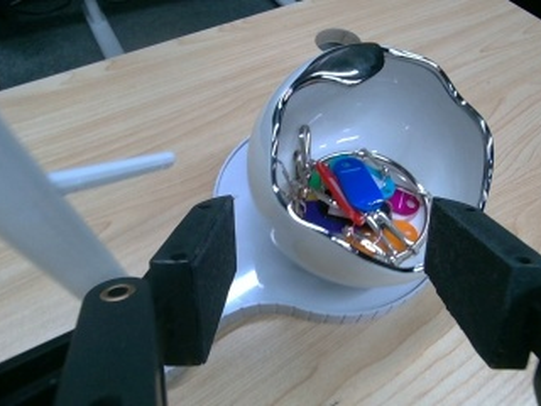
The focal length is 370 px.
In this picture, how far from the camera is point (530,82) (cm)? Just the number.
35.8

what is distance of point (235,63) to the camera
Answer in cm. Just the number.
36.2

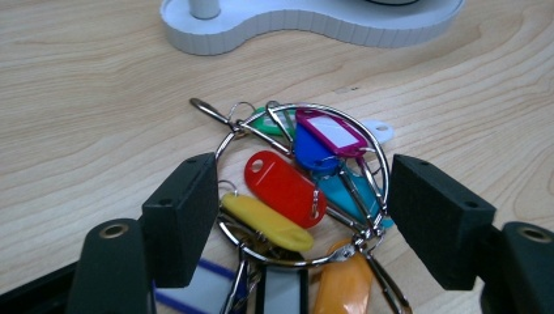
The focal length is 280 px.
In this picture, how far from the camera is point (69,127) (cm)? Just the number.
15.3

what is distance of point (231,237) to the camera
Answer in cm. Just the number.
12.7

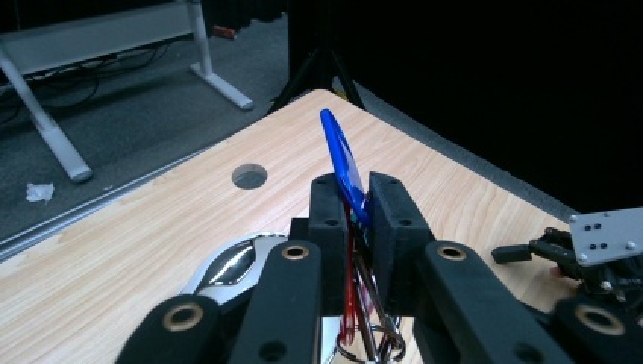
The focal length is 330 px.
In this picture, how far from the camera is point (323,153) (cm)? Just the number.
50.9

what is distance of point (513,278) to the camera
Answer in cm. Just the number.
39.5

